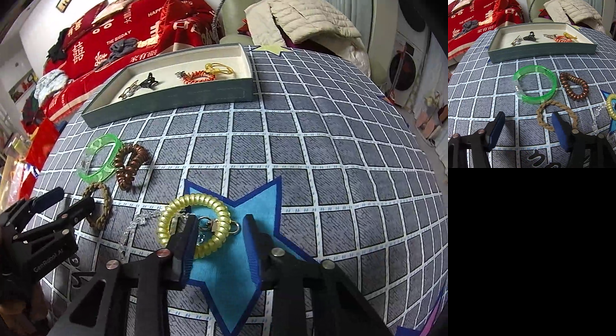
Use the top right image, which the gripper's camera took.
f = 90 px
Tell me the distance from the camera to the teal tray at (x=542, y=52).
roughly 21 centimetres

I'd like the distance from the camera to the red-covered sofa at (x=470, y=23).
roughly 89 centimetres

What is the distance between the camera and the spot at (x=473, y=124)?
roughly 12 centimetres

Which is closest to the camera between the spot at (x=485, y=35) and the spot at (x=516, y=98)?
the spot at (x=516, y=98)

